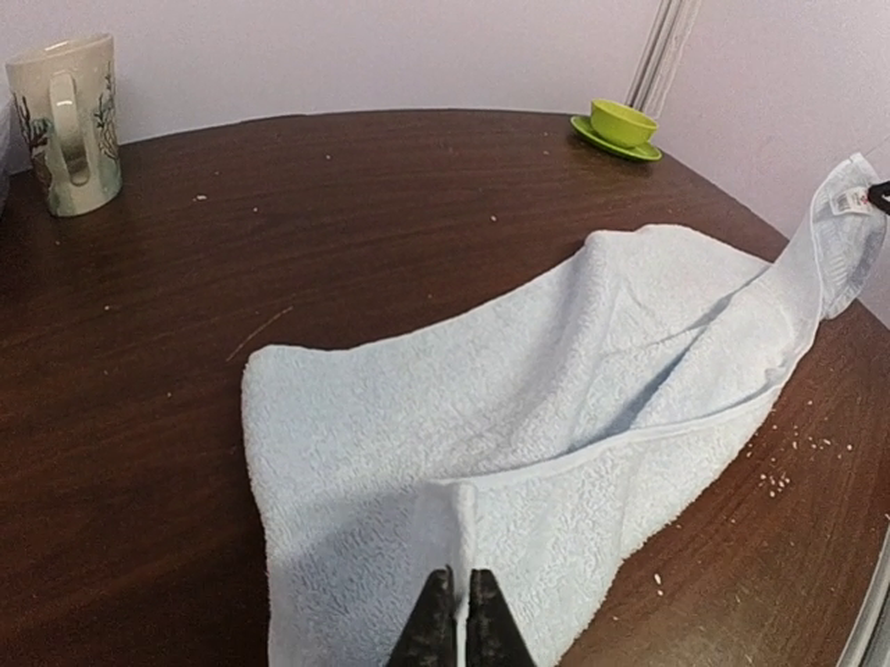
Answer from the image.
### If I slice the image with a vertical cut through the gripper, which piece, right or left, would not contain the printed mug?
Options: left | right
right

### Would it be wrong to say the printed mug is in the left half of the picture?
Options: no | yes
no

